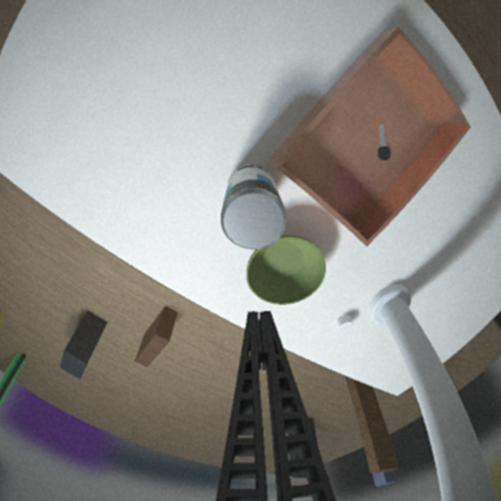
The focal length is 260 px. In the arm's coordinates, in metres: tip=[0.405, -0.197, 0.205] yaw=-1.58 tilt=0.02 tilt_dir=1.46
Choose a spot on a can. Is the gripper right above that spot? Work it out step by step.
Can: at (252, 209)
Where the gripper would land: (251, 216)
Error right in the image ≈ 0.001 m
Error up in the image ≈ 0.007 m
Image right, in the arm's axes = (cos(yaw), sin(yaw)) = (cos(-1.58), sin(-1.58)) = (-0.009, -1.000)
Image up, in the arm's axes = (-sin(yaw), cos(yaw)) = (1.000, -0.009)
Move = error right × image right + error up × image up = 0.001 × (-0.009, -1.000) + 0.007 × (1.000, -0.009) = (0.007, -0.001) m
Goal = tip + move = (0.405, -0.197) + (0.007, -0.001) = (0.412, -0.198) m
Distance to move = √(0.007² + (-0.001)²) = 0.007 m
Lined up (within 0.02 m)? 0.007 < 0.02, so yes
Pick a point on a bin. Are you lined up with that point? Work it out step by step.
Bin: at (356, 141)
Where the gripper would land: (251, 216)
Error right in the image ≈ 0.148 m
Error up in the image ≈ 0.068 m
Image right, in the arm's axes = (cos(yaw), sin(yaw)) = (cos(-1.58), sin(-1.58)) = (-0.009, -1.000)
Image up, in the arm's axes = (-sin(yaw), cos(yaw)) = (1.000, -0.009)
Move = error right × image right + error up × image up = 0.148 × (-0.009, -1.000) + 0.068 × (1.000, -0.009) = (0.067, -0.149) m
Goal = tip + move = (0.405, -0.197) + (0.067, -0.149) = (0.472, -0.346) m
Distance to move = √(0.067² + (-0.149)²) = 0.163 m
Lined up (within 0.02 m)? 0.163 ≥ 0.02, so no
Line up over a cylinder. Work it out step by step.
Cylinder: at (345, 324)
Where the gripper would land: (251, 216)
Error right in the image ≈ 0.185 m
Error up in the image ≈ -0.254 m
Image right, in the arm's axes = (cos(yaw), sin(yaw)) = (cos(-1.58), sin(-1.58)) = (-0.009, -1.000)
Image up, in the arm's axes = (-sin(yaw), cos(yaw)) = (1.000, -0.009)
Move = error right × image right + error up × image up = 0.185 × (-0.009, -1.000) + (-0.254) × (1.000, -0.009) = (-0.256, -0.183) m
Goal = tip + move = (0.405, -0.197) + (-0.256, -0.183) = (0.149, -0.380) m
Distance to move = √((-0.256)² + (-0.183)²) = 0.315 m
Lined up before moving (within 0.02 m)? 0.315 ≥ 0.02, so no
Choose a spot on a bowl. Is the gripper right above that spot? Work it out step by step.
Bowl: at (286, 270)
Where the gripper would land: (251, 216)
Error right in the image ≈ 0.061 m
Error up in the image ≈ -0.141 m
Image right, in the arm's axes = (cos(yaw), sin(yaw)) = (cos(-1.58), sin(-1.58)) = (-0.009, -1.000)
Image up, in the arm's axes = (-sin(yaw), cos(yaw)) = (1.000, -0.009)
Move = error right × image right + error up × image up = 0.061 × (-0.009, -1.000) + (-0.141) × (1.000, -0.009) = (-0.142, -0.060) m
Goal = tip + move = (0.405, -0.197) + (-0.142, -0.060) = (0.263, -0.257) m
Distance to move = √((-0.142)² + (-0.060)²) = 0.154 m
Lined up (within 0.02 m)? 0.154 ≥ 0.02, so no
